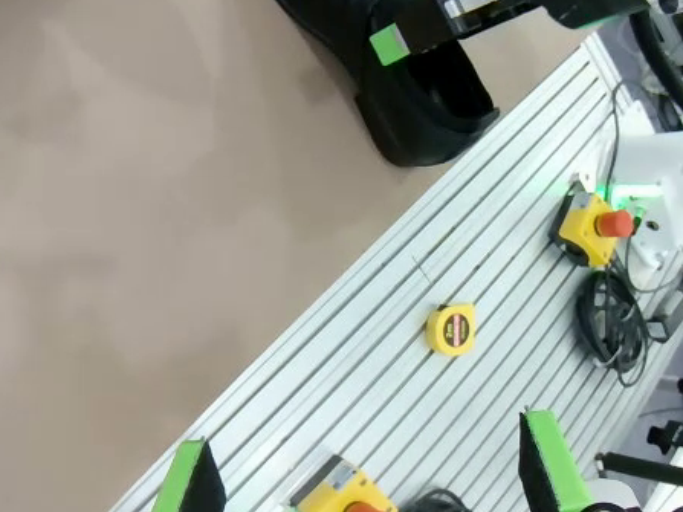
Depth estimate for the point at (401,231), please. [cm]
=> It's roughly 62.4 cm from the lens.
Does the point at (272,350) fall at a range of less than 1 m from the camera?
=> Yes.
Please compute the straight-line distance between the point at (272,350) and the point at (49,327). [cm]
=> roughly 25.9 cm
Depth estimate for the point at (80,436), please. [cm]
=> That's 33.7 cm.
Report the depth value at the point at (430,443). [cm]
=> Around 64.0 cm.
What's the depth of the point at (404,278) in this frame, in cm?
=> Roughly 62.6 cm from the viewpoint.
